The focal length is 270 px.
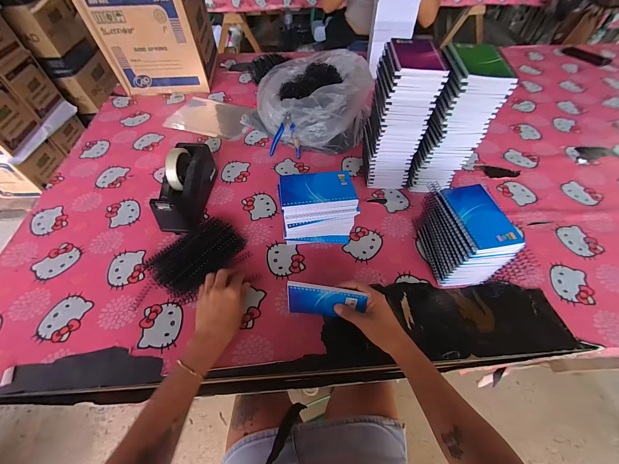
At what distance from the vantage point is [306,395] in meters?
1.183

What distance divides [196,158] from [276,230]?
244mm

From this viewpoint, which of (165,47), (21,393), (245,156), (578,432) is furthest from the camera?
(578,432)

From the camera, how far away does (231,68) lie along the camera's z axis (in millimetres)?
1069

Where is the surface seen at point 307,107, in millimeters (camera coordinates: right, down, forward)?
(-6, -314, 672)

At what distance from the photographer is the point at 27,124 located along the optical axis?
165.3cm

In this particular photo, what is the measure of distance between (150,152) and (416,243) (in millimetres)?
759

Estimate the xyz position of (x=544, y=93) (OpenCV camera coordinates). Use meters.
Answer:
(0.853, -0.501, 0.967)

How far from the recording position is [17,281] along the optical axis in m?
0.527

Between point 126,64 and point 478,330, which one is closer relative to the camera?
point 478,330

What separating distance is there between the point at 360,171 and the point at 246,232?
0.345 metres

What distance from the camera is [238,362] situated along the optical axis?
44.6 centimetres

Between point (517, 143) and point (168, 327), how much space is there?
3.360 ft

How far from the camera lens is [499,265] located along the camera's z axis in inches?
18.34

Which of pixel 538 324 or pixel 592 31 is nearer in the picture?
pixel 538 324

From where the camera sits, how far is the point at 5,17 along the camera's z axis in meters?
1.605

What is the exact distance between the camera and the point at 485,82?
0.441m

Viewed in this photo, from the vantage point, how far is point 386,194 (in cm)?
66.7

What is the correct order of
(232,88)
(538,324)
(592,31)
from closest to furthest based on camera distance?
1. (538,324)
2. (232,88)
3. (592,31)

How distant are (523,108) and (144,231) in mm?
1210

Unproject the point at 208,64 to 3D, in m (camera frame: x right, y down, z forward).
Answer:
(-0.368, -0.610, 0.973)

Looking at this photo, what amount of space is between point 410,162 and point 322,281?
0.338m

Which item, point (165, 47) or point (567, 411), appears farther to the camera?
point (567, 411)
